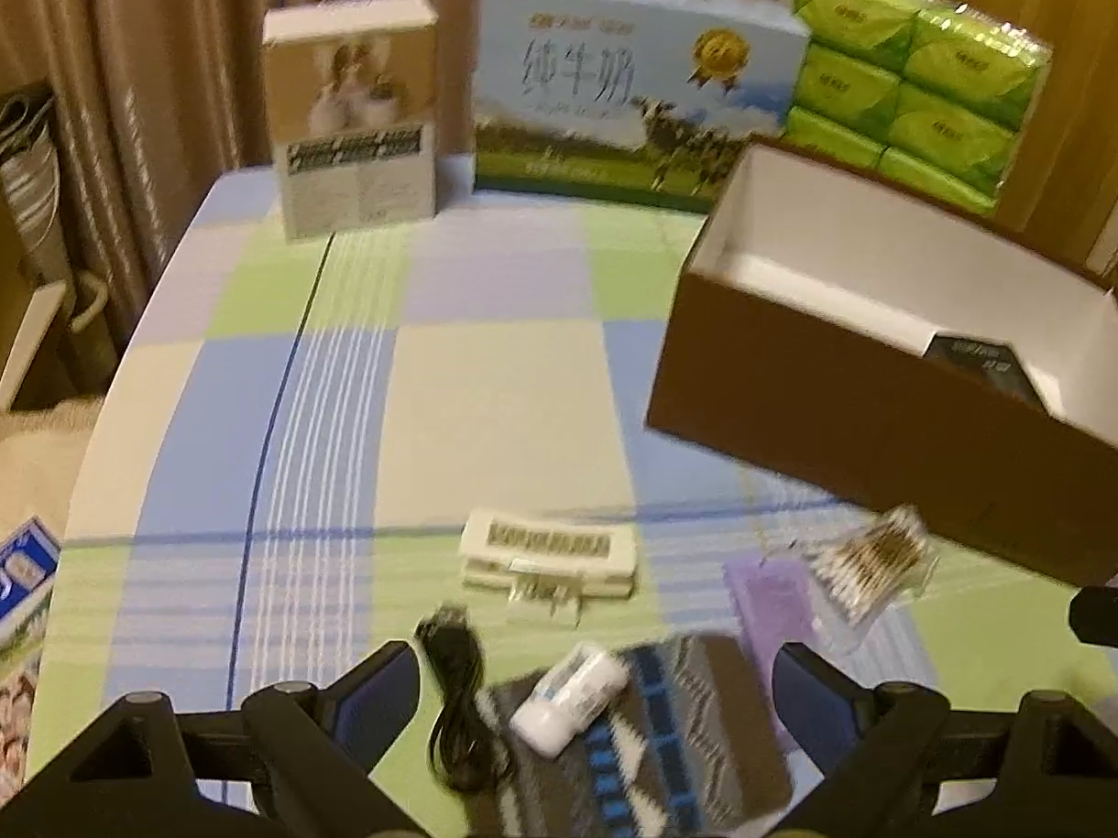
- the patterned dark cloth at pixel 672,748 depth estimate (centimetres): 27.7
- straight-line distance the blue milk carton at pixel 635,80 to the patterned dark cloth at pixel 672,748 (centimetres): 50.5
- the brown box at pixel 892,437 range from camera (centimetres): 35.7
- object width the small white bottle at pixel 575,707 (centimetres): 2.8
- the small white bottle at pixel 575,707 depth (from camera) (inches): 10.3
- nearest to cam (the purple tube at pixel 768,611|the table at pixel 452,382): purple tube
